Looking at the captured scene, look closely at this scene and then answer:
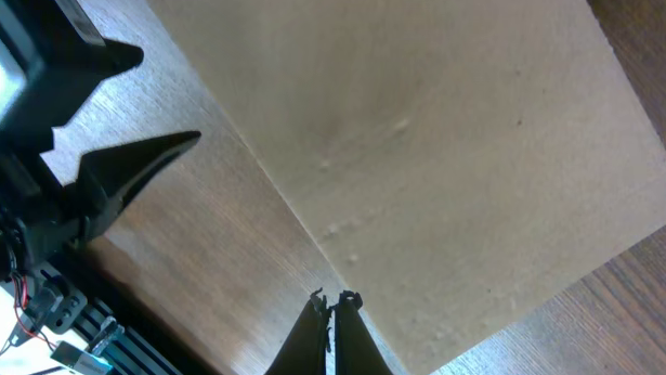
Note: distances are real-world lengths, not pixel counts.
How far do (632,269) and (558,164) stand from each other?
179 mm

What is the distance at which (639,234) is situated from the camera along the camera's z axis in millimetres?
142

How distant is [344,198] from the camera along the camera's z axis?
136mm

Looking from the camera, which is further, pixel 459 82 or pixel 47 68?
pixel 459 82

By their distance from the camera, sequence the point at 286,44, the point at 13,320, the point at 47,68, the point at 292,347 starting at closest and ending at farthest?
the point at 292,347, the point at 47,68, the point at 286,44, the point at 13,320

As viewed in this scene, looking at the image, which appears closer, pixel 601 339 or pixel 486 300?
pixel 486 300

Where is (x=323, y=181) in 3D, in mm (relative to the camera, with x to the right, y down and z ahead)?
(-4, -2, 135)

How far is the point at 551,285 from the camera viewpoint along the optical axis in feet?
0.470

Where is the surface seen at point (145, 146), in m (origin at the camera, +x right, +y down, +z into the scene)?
(-0.096, -0.021, 0.178)

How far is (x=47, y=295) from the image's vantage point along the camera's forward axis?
0.322m

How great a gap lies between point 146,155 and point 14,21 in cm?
8.2

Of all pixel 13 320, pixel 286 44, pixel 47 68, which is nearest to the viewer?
pixel 47 68

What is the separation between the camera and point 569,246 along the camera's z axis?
14.1 cm

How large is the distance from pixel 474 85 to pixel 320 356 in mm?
112

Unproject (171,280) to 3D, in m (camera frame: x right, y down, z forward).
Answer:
(-0.154, 0.088, 0.333)

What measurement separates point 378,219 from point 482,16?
0.085 metres

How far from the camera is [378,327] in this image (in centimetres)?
14.3

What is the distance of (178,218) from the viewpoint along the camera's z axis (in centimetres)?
31.2

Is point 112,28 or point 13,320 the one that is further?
point 13,320

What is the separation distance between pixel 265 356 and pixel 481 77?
1.019 feet

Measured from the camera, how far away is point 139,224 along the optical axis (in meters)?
0.323

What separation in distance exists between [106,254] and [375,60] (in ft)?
1.103

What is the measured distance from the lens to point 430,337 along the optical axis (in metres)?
0.144
